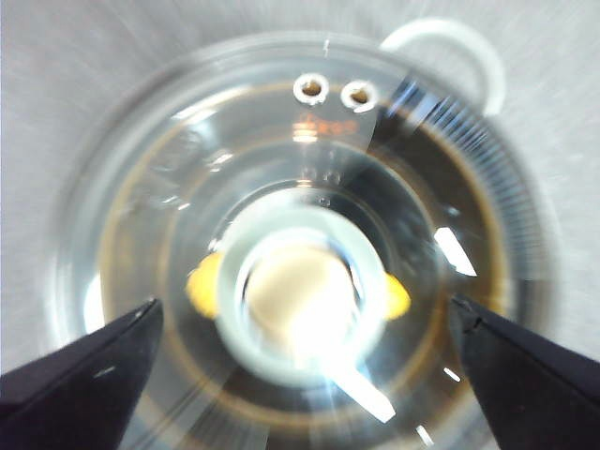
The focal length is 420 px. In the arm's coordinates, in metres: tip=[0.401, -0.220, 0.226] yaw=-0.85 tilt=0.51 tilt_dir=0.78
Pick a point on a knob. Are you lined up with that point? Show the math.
Knob: at (301, 301)
Where the gripper would land: (309, 308)
Gap right in the picture ≈ -0.002 m
Gap up in the picture ≈ 0.002 m
Picture right, in the arm's axes = (cos(yaw), sin(yaw)) = (cos(-0.85), sin(-0.85)) = (0.660, -0.751)
Picture up, in the arm's axes = (-sin(yaw), cos(yaw)) = (0.751, 0.660)
Move = gap right * picture right + gap up * picture up = -0.002 * (0.660, -0.751) + 0.002 * (0.751, 0.660) = (0.000, 0.003) m
Goal = tip + move = (0.401, -0.220) + (0.000, 0.003) = (0.401, -0.217) m
Distance to move = sqrt(0.000^2 + 0.003^2) = 0.003 m
Lined up (within 0.02 m)? 0.003 < 0.02, so yes
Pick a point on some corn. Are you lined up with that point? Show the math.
Corn: at (202, 285)
Where the gripper would land: (309, 308)
Gap right in the picture ≈ -0.069 m
Gap up in the picture ≈ 0.010 m
Picture right, in the arm's axes = (cos(yaw), sin(yaw)) = (cos(-0.85), sin(-0.85)) = (0.660, -0.751)
Picture up, in the arm's axes = (-sin(yaw), cos(yaw)) = (0.751, 0.660)
Move = gap right * picture right + gap up * picture up = -0.069 * (0.660, -0.751) + 0.010 * (0.751, 0.660) = (-0.038, 0.058) m
Goal = tip + move = (0.401, -0.220) + (-0.038, 0.058) = (0.363, -0.162) m
Distance to move = sqrt((-0.038)^2 + 0.058^2) = 0.069 m
Lined up (within 0.02 m)? 0.069 >= 0.02, so no
